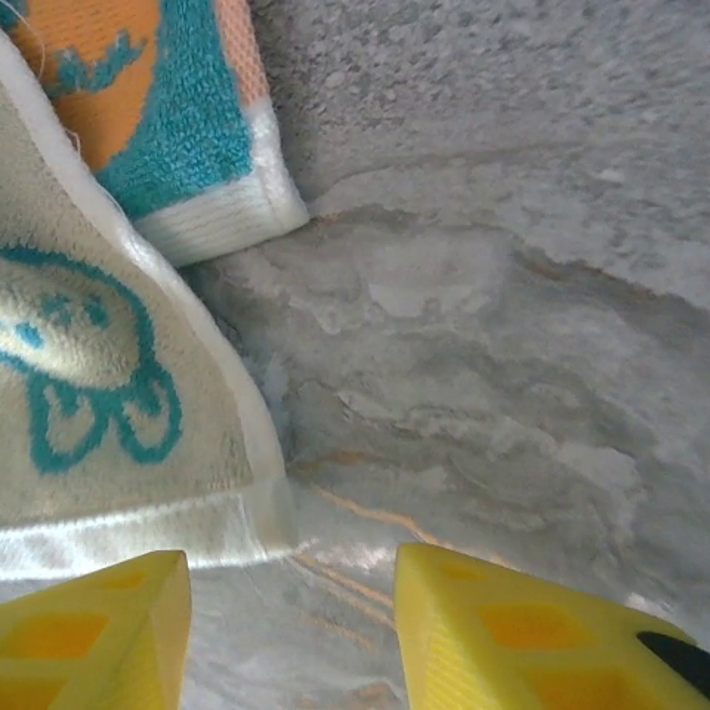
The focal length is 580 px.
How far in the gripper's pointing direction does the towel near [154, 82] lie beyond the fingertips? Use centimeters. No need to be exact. 5 centimeters
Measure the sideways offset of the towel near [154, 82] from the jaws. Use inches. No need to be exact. 1 inch to the left
